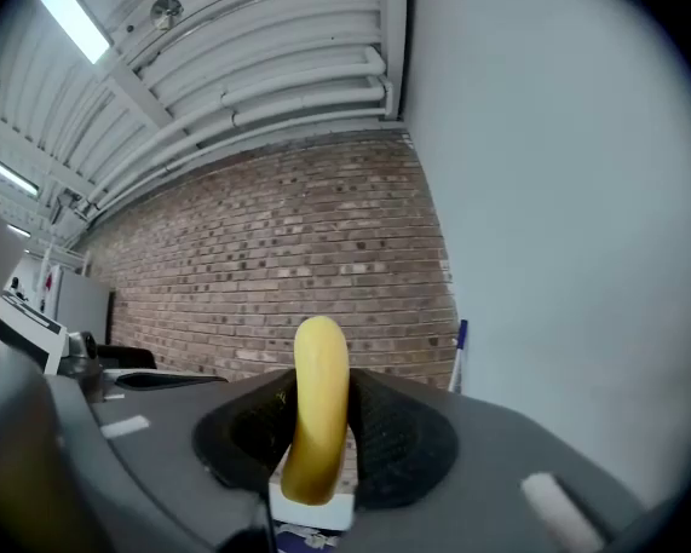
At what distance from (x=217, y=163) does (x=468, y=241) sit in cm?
165.9

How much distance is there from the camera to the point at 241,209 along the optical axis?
36.68 inches

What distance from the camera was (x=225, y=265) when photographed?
0.86m

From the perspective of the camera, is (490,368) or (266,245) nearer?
(490,368)

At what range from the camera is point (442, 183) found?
2.458 ft

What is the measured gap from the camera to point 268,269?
842mm

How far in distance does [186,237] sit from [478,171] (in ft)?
5.04

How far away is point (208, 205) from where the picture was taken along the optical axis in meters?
0.96

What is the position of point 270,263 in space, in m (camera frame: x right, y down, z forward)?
(-0.369, -0.067, 0.849)

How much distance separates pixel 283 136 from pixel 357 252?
1032 mm

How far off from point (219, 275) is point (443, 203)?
46.54 inches

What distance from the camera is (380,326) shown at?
742mm

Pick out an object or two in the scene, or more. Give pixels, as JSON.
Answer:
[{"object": "strip light", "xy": [72, 13]}]

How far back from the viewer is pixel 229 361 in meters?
0.74

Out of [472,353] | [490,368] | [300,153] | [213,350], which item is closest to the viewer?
[490,368]

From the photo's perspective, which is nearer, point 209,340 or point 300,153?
point 209,340

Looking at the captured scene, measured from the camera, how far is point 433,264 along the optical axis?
781 mm

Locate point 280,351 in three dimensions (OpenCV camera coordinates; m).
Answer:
(-0.290, 0.338, 0.747)
